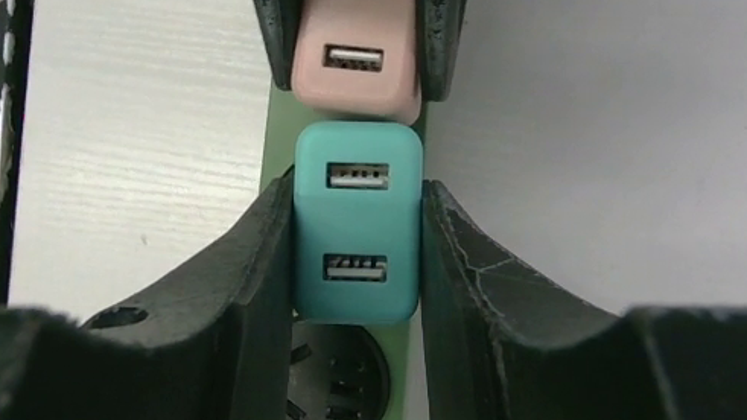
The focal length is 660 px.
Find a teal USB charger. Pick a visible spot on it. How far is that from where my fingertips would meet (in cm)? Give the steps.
Where the fingertips would meet: at (356, 190), depth ~ 15.0 cm
Teal USB charger: at (359, 159), depth ~ 12.9 cm
Ahead = object depth - fingertip depth = 12.9 - 15.0 = -2.1 cm
Right of the fingertips ~ 0.1 cm
Down from the fingertips ~ -0.8 cm
Straight-line distance = sqrt(ahead**2 + right**2 + down**2) = sqrt((-2.1)**2 + 0.1**2 + (-0.8)**2) = 2.2 cm
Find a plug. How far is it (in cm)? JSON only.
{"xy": [355, 44], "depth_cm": 13.6}
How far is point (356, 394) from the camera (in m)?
0.178
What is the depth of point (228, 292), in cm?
8.3
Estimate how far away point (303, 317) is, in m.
0.128
